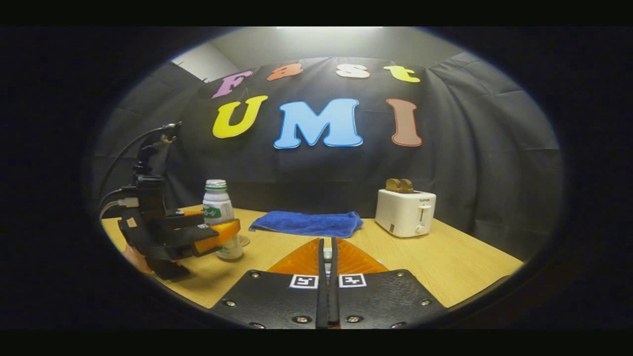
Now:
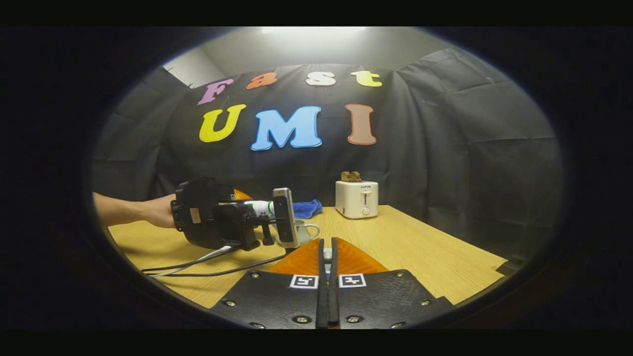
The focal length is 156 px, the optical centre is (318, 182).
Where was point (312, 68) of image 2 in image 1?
[340, 60]
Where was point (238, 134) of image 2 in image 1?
[259, 129]
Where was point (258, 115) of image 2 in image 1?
[282, 108]
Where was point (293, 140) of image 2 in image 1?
[327, 137]
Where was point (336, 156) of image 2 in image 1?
[377, 159]
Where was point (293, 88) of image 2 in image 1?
[323, 80]
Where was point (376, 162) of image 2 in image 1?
[421, 167]
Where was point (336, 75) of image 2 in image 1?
[368, 68]
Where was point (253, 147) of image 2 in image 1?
[277, 145]
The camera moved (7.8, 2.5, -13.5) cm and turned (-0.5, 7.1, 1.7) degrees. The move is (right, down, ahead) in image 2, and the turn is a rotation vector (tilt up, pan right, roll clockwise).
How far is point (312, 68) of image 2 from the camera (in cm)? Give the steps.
In image 1: (340, 60)
Lens distortion: too large to triangulate
Estimated depth ≈ 81.6 cm
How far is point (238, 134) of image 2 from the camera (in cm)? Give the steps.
In image 1: (259, 129)
Lens distortion: too large to triangulate
Estimated depth ≈ 76.9 cm
